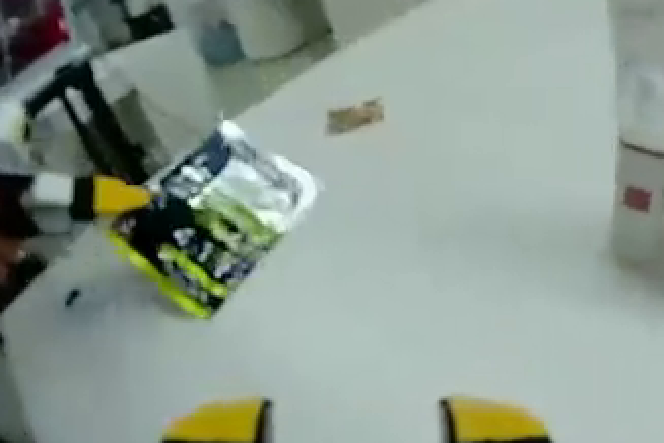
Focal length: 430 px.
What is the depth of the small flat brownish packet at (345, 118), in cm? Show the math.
True size ≈ 6.5 cm
Edges: (326, 123), (382, 111)
Size in the image = √((382 − 326)² + (123 − 111)²) = 57 px
Distance from the camera = focal length × true size ÷ size in the image = 430 × 6.5 ÷ 57 = 49.0 cm
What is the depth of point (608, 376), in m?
0.174
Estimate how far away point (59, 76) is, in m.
0.442
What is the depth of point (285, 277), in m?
0.298
